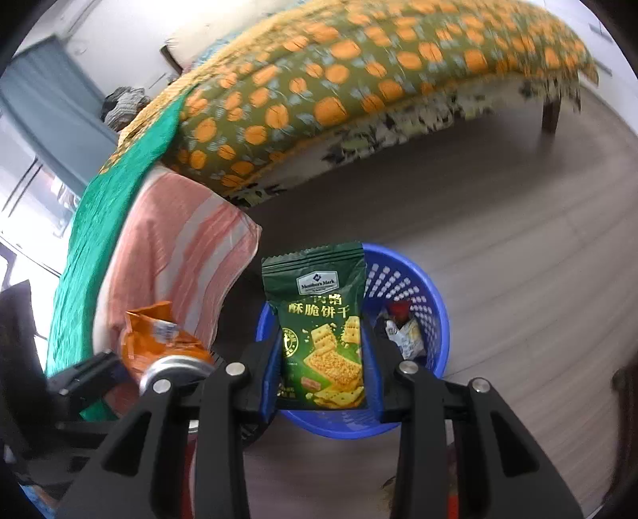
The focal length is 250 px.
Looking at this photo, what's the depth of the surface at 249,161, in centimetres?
Somewhere near 41.6 centimetres.
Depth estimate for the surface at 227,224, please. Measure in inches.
17.7 inches.
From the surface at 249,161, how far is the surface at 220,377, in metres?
I get 0.423 metres.
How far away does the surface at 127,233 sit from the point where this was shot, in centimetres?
Somewhere near 21.2 centimetres.
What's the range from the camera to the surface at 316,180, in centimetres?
That's 80.7 centimetres.
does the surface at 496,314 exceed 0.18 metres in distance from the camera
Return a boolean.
true
